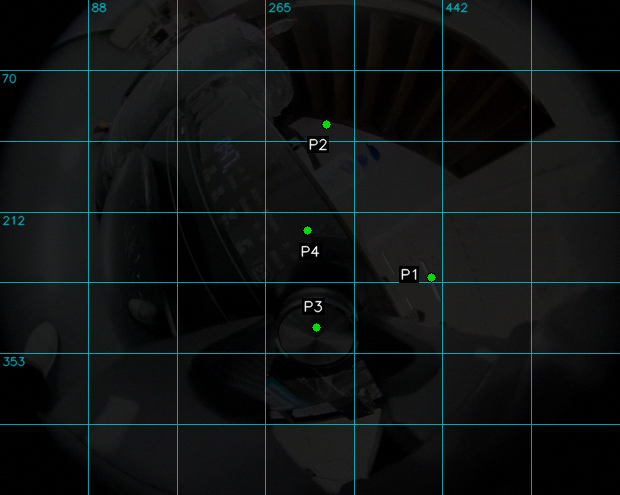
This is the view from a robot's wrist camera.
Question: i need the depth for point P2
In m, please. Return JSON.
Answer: {"answer_m": 1.42}

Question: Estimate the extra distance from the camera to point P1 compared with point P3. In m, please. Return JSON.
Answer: {"answer_m": 2.95}

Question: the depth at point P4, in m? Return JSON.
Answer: {"answer_m": 0.11}

